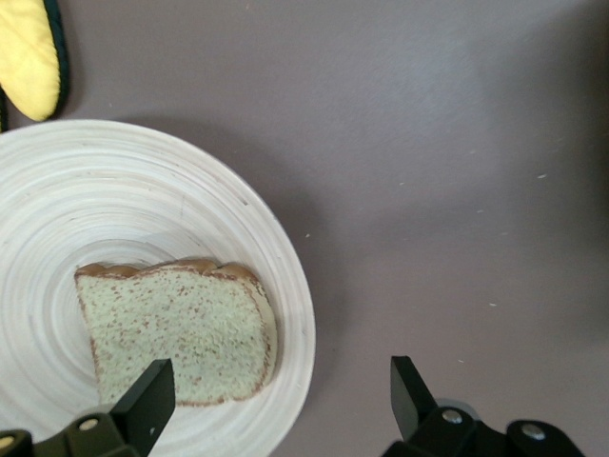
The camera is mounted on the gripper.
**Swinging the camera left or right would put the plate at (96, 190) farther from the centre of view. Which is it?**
right

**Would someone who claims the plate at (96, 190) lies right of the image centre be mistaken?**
yes

